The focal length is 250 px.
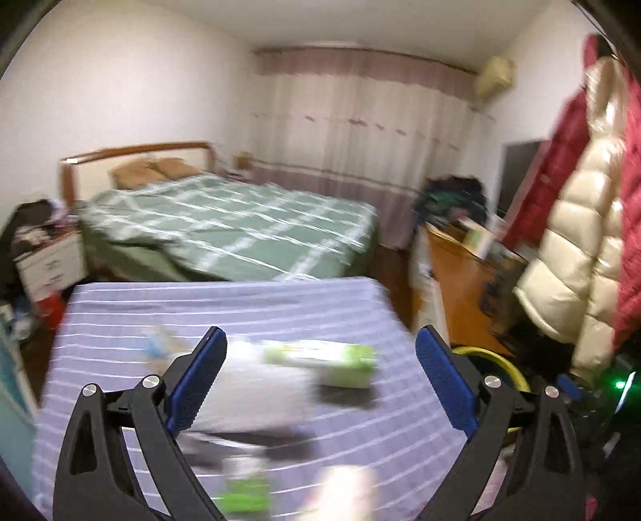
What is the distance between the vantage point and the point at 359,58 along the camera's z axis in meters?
2.288

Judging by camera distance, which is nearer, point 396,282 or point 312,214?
point 312,214

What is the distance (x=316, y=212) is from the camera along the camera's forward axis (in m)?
1.782

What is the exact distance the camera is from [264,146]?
3.114 metres

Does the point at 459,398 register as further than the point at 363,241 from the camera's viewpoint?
No

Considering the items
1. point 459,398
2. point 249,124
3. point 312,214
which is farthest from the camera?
point 249,124

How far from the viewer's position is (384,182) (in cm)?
283.7

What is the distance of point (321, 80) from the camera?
2.560 metres

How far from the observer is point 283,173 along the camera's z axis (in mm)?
3176

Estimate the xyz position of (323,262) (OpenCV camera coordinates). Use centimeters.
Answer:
(2.3, -0.8, 101.4)

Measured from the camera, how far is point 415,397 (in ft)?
0.995

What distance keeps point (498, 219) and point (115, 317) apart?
2231mm

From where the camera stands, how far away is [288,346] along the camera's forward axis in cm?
31.7

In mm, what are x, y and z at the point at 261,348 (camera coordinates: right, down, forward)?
(-77, 113, 314)

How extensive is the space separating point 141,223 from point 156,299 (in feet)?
3.712

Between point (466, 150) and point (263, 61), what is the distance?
9.959 feet

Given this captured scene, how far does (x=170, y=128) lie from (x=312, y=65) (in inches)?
77.51

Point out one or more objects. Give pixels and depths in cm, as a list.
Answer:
- table (281,305): 45.4 cm
